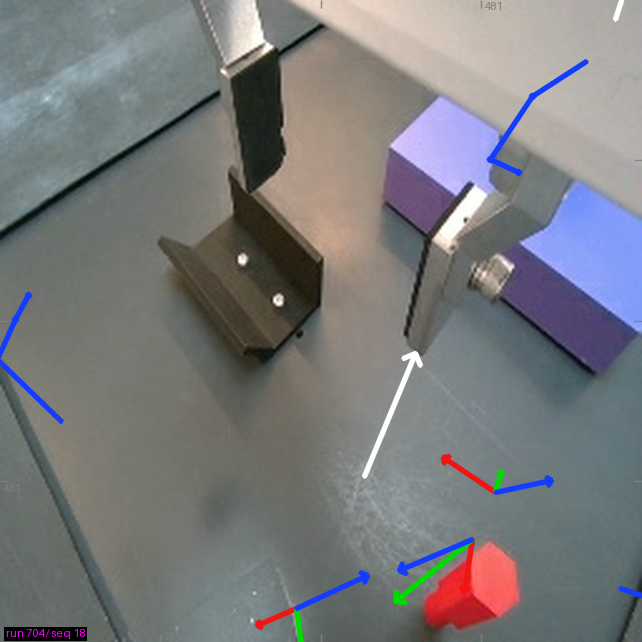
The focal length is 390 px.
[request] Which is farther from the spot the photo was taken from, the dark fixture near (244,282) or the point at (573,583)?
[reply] The dark fixture near (244,282)
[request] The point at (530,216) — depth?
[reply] 0.088 metres
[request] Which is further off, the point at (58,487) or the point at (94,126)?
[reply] The point at (94,126)
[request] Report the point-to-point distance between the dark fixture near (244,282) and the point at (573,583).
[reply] 0.304 metres
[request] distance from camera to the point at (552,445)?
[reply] 0.302 metres
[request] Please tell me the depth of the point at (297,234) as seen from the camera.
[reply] 0.329 metres
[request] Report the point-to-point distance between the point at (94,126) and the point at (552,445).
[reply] 0.502 metres
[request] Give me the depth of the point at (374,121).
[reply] 0.474 metres
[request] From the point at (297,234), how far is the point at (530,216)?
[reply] 0.251 metres
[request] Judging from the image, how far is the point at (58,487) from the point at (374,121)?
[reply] 0.423 metres
